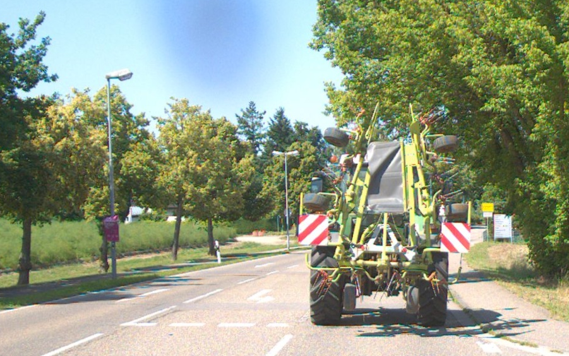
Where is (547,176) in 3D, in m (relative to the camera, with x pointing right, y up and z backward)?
(7.00, 0.06, -26.77)

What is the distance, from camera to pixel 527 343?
13.9 meters

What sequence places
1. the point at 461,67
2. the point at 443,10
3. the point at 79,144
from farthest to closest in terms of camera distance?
the point at 79,144
the point at 461,67
the point at 443,10

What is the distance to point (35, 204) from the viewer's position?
3749 cm

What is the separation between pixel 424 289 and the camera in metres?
16.2

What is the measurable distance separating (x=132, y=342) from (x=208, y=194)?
153ft

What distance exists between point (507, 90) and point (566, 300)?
485 centimetres

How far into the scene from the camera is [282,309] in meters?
19.6

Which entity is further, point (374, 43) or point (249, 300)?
point (374, 43)

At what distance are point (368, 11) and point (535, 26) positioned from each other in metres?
8.32

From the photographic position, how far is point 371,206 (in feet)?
49.7

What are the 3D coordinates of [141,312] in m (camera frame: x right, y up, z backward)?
(-2.64, -2.39, -19.26)

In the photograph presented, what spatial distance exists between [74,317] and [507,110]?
14213 mm

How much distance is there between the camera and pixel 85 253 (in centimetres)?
6293

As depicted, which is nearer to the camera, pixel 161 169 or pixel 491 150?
pixel 491 150

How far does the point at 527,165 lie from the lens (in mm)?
27303

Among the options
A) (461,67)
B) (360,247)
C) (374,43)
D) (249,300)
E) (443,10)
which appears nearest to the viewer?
(360,247)

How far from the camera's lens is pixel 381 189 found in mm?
14474

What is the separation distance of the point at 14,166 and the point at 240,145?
37.0 metres

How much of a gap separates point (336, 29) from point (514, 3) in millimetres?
9871

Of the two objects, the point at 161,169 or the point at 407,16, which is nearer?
the point at 407,16

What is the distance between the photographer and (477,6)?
25711 millimetres

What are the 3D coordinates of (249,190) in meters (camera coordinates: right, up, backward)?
(-2.30, -0.78, -69.18)
